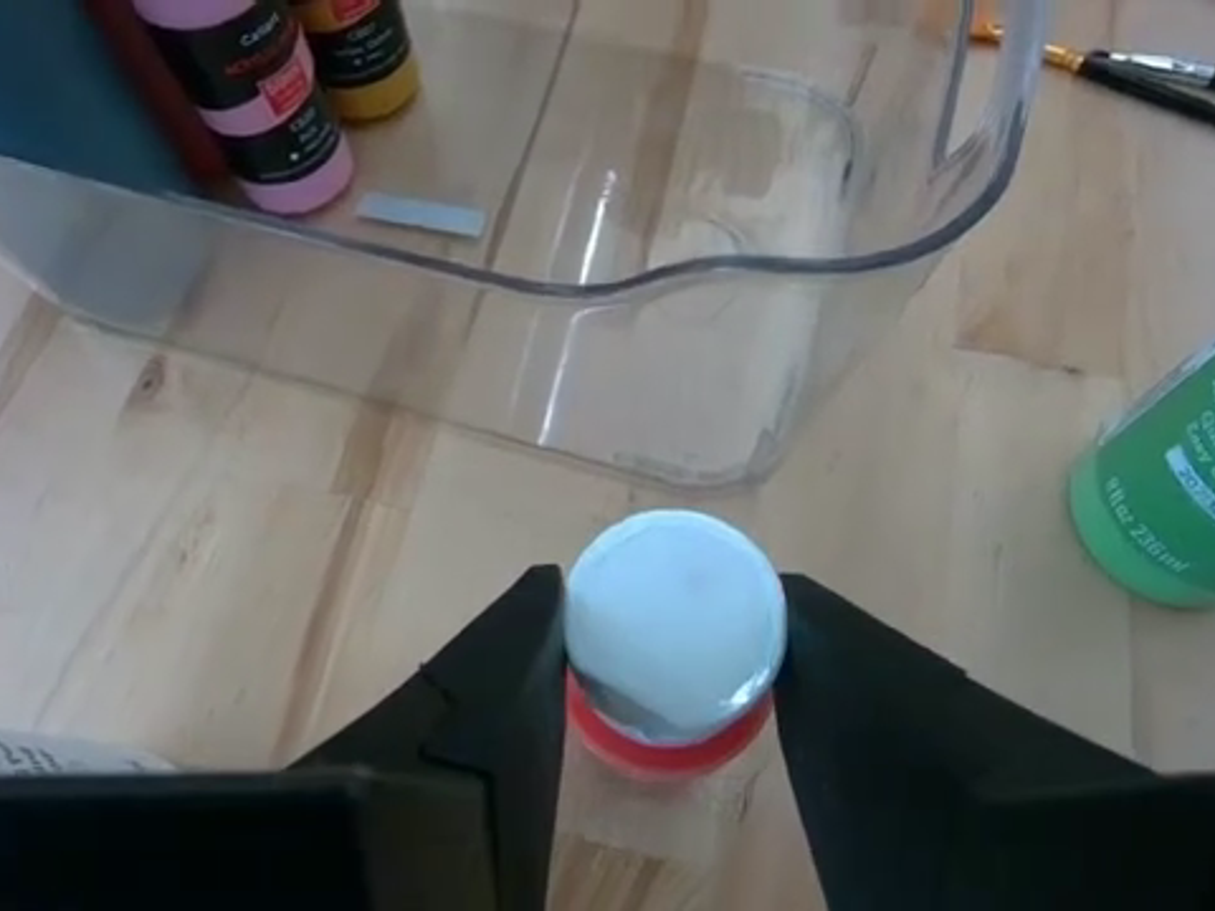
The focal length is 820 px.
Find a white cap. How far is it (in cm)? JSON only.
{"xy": [677, 603], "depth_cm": 9.5}
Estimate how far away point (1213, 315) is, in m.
0.225
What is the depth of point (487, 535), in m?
0.206
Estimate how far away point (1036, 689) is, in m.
0.187
